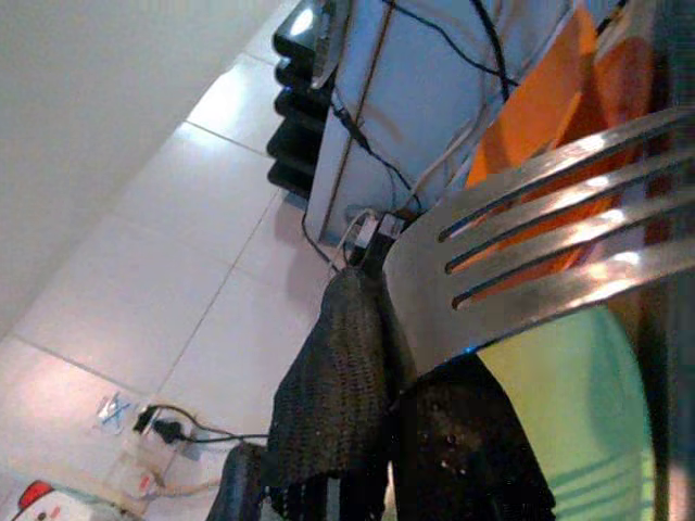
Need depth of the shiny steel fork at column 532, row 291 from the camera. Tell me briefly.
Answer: Looks like 6.1 cm.
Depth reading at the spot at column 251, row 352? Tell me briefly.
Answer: The depth is 79.1 cm.
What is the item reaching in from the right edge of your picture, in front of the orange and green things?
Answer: It is a metal fork.
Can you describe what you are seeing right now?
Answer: A metal fork is close to the camera by dark, textured gripper fingers, with orange and light green items behind it and pale floor tiles, cables and plugs further off.
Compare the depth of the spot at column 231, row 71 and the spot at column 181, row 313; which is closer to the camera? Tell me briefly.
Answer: That's the spot at column 181, row 313.
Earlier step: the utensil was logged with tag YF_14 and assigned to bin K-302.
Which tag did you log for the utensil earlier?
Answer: The utensil was logged with tag YF_14.
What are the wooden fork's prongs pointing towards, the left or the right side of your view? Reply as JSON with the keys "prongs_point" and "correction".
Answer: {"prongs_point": "right", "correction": "The fork is shiny metal, not wooden."}
